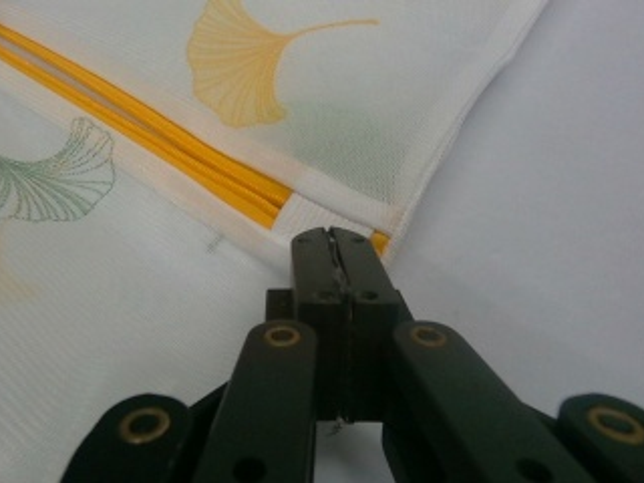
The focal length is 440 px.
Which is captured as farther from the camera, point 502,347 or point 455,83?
point 455,83

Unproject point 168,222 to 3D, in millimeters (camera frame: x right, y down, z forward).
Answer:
(-42, -5, 115)

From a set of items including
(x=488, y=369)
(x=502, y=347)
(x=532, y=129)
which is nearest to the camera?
(x=488, y=369)

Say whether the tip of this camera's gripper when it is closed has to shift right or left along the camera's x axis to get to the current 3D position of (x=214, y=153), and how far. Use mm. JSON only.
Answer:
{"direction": "left", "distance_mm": 32}

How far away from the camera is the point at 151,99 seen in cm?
13.3

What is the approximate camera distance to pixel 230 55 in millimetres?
138

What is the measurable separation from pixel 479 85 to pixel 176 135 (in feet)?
0.29

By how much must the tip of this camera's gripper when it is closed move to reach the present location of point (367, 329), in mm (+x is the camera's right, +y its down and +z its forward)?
(7, 6, -39)

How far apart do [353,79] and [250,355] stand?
0.315ft

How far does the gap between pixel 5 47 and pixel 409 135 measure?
5.72 inches

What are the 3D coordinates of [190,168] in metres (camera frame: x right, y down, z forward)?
(-0.038, -0.021, 0.122)

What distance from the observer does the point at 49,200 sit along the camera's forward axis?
119mm

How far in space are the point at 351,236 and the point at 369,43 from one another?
0.08m

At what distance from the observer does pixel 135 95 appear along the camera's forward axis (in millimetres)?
134

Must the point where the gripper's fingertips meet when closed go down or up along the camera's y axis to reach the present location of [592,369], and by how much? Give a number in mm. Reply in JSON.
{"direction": "down", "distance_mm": 19}

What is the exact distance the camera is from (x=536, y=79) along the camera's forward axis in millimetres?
131

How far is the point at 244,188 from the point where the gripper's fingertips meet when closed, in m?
0.03

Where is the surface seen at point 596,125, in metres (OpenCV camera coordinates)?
(0.074, -0.031, 0.124)

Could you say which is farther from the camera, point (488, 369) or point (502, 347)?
point (502, 347)

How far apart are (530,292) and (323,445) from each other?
0.194ft

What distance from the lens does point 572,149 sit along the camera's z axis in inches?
4.76

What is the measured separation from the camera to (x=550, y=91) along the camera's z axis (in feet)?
0.42

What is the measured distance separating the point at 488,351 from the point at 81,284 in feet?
0.33

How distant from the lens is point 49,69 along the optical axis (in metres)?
0.14

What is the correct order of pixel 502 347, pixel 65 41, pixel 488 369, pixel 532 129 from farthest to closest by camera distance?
pixel 65 41, pixel 532 129, pixel 502 347, pixel 488 369

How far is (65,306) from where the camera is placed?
10.6 centimetres

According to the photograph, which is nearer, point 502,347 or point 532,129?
point 502,347
